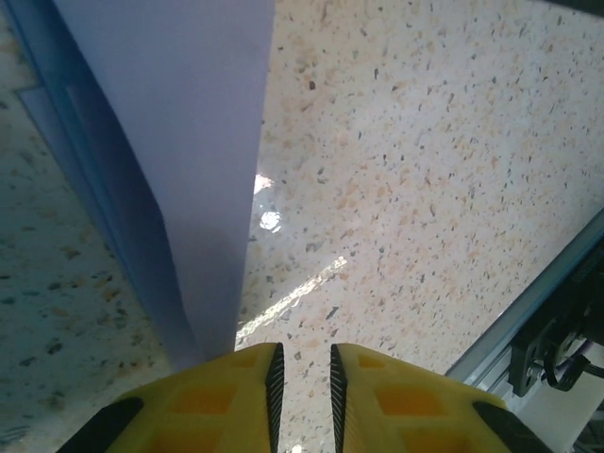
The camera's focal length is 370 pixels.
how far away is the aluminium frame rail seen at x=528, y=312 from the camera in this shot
256 millimeters
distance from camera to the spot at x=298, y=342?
118 millimeters
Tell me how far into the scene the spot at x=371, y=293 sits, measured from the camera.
133 millimeters
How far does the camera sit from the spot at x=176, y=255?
82 millimeters
